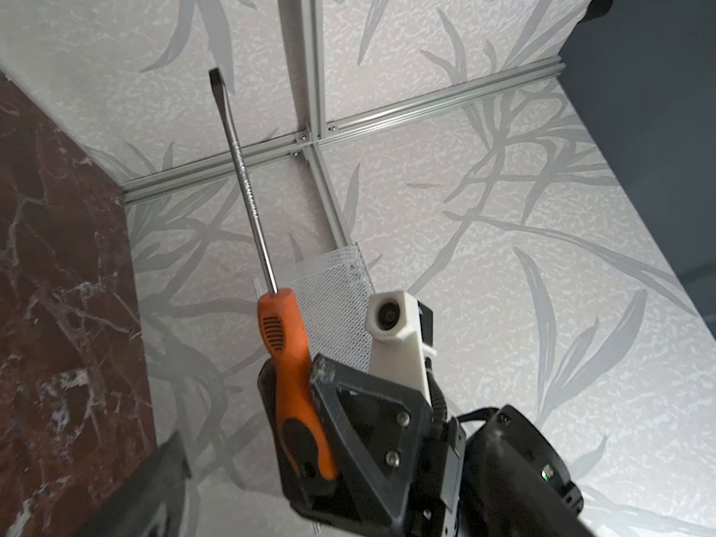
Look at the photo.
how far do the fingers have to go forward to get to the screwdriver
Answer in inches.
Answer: 2.8 inches.
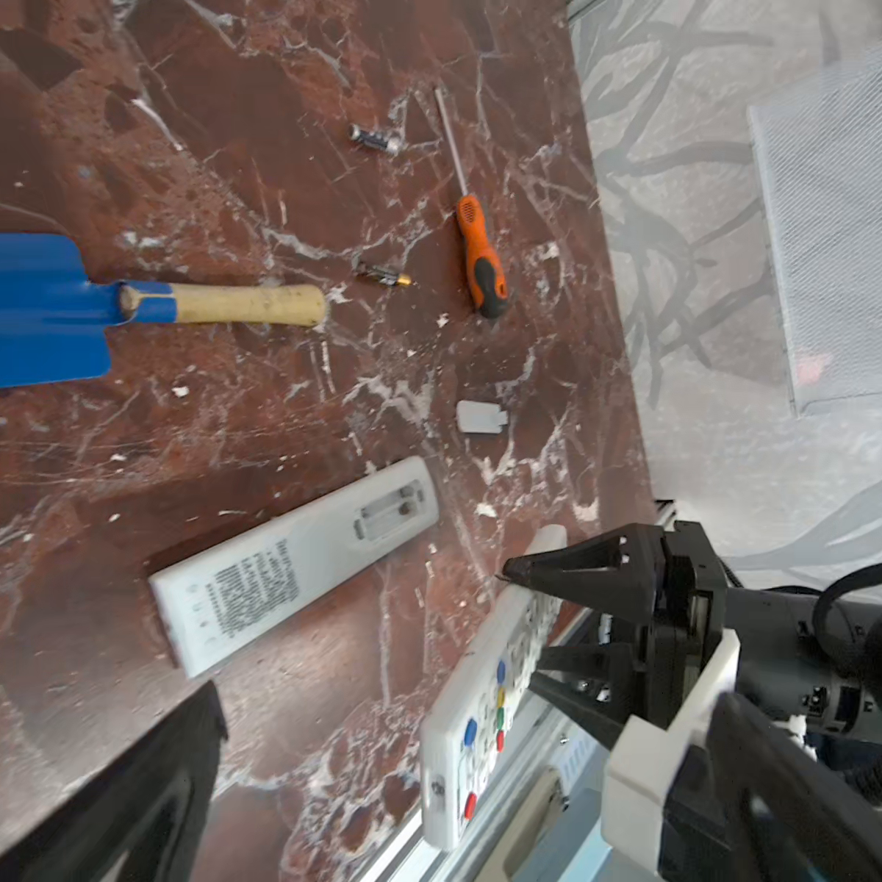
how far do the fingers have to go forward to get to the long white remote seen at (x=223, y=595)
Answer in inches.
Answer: 5.0 inches.
